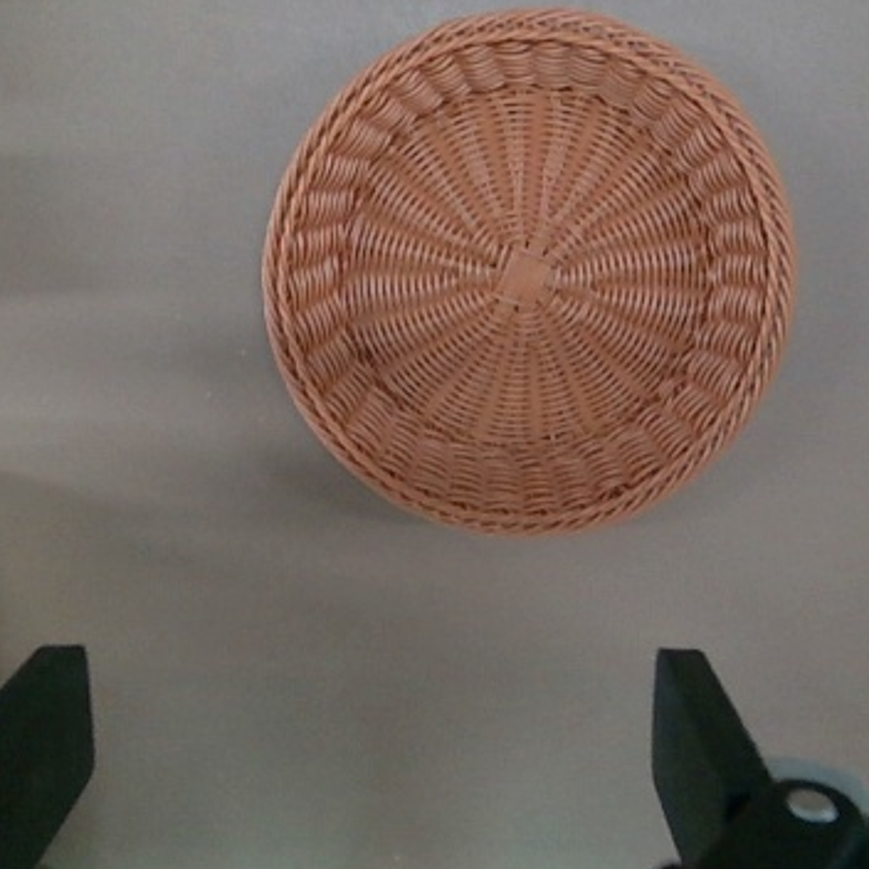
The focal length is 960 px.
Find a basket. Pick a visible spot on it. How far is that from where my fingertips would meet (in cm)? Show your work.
Where the fingertips would meet: at (380, 663), depth ≈ 16.3 cm
Basket: at (529, 257), depth ≈ 56.9 cm
Ahead = object depth - fingertip depth = 56.9 - 16.3 = 40.6 cm
Right of the fingertips ≈ 5.9 cm
Down from the fingertips ≈ -11.1 cm
Total distance = √(ahead² + right² + down²) = √(40.6² + 5.9² + (-11.1)²) = 42.5 cm
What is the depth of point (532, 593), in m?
0.63
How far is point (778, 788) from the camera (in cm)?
10.7
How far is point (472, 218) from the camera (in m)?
0.56
